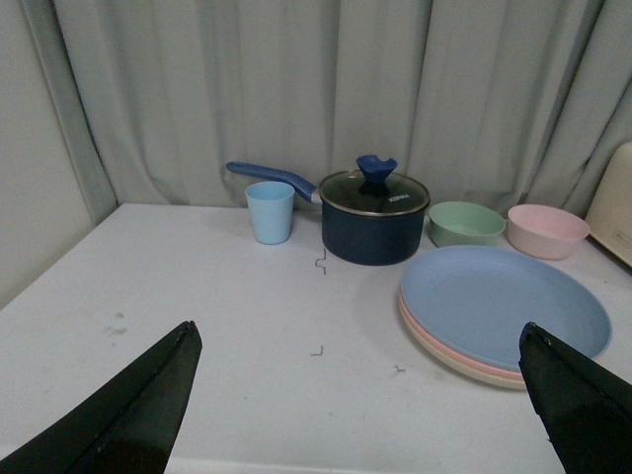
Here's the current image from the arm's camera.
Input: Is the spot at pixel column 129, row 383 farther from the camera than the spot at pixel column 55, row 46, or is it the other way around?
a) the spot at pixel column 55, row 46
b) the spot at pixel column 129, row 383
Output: a
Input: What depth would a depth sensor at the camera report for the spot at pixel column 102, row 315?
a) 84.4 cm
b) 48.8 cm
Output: b
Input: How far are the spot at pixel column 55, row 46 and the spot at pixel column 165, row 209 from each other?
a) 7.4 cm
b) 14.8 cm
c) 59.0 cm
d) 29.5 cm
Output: d
